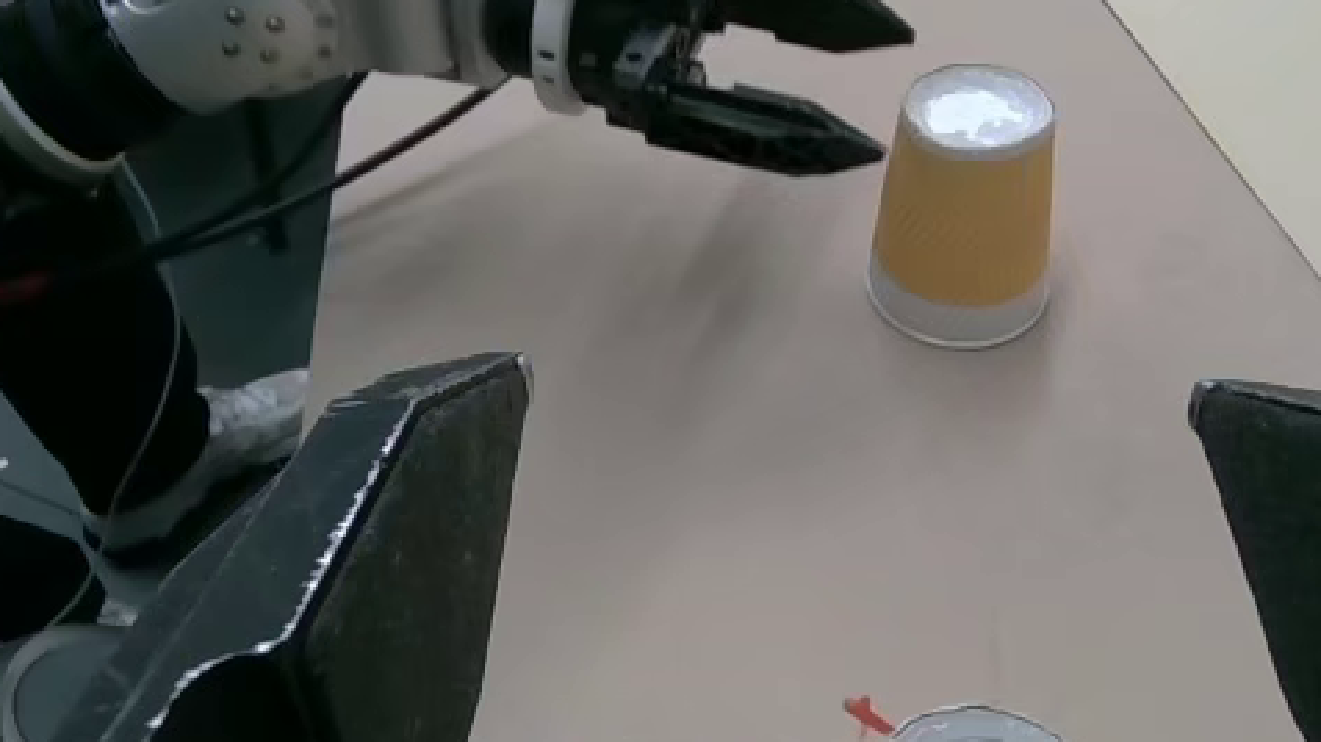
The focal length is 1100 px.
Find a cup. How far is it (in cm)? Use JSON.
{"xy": [962, 233], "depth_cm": 37.1}
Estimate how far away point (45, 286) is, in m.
0.42
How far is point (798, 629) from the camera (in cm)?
32.5
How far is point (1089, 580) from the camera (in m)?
0.34
